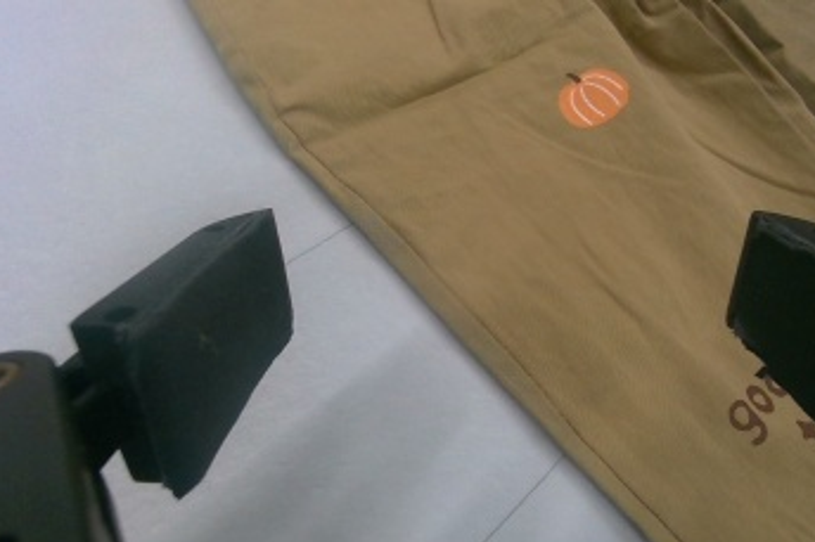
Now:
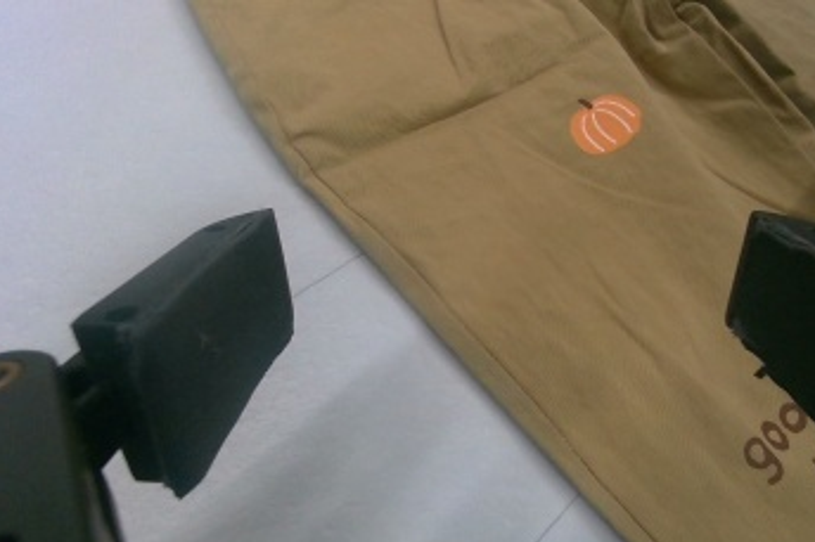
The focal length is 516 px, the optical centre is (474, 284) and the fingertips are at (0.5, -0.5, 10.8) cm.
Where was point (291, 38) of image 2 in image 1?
[280, 14]
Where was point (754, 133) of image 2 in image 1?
[742, 106]
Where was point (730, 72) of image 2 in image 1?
[720, 45]
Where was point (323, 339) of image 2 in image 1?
[318, 316]
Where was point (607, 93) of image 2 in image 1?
[596, 67]
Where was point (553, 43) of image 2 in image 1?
[541, 18]
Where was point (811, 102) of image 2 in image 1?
[800, 75]
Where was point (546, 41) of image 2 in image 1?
[534, 16]
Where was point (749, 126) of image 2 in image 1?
[738, 99]
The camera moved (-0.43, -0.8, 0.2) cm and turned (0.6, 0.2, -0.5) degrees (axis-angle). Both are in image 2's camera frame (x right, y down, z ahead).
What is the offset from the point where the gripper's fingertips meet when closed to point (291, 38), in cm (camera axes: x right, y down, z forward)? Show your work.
In image 1: (280, 14)
Lens distortion: small
Without the rotation = (280, 14) rotated by (-0.6, -0.2, 0.5) degrees = (281, 19)
Parallax in y = 19 - 38 = -19 px
Pixels from centre = 19 - 284 = -265 px
Depth = (focal length * move down - pixels from centre * move ahead) / parallax = (516 * (-0.8) - (-265) * 0.2) / (-19) = (-412.8 - (-53)) / (-19) = -359.8 / (-19) = 18.9 cm
Right of the camera = (x - centre x) * depth / focal length = (291 - 474) * 18.9 / 516 = -6.7 cm
Down from the camera = (y - centre y) * depth / focal length = (38 - 284) * 18.9 / 516 = -9.0 cm
Offset = (right, down, depth) - fingertips = (-6.7, -9.0, 18.9) - (0.5, -0.5, 10.8) = (-7.2, -8.5, 8.1) cm
Between the fingers? no
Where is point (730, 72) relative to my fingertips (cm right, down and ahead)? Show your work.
In image 1: (720, 45)
Lens distortion: small
Without the rotation = (720, 45) rotated by (-0.6, -0.2, 0.5) degrees = (719, 54)
Parallax in y = 54 - 72 = -18 px
Pixels from centre = 54 - 284 = -230 px
Depth = (focal length * move down - pixels from centre * move ahead) / parallax = (516 * (-0.8) - (-230) * 0.2) / (-18) = (-412.8 - (-46)) / (-18) = -366.8 / (-18) = 20.4 cm
Right of the camera ≈ 10.3 cm
Down from the camera ≈ -8.5 cm
Offset = (right, down, depth) - fingertips = (10.3, -8.5, 20.4) - (0.5, -0.5, 10.8) = (9.8, -8.0, 9.6) cm
Between the fingers? no
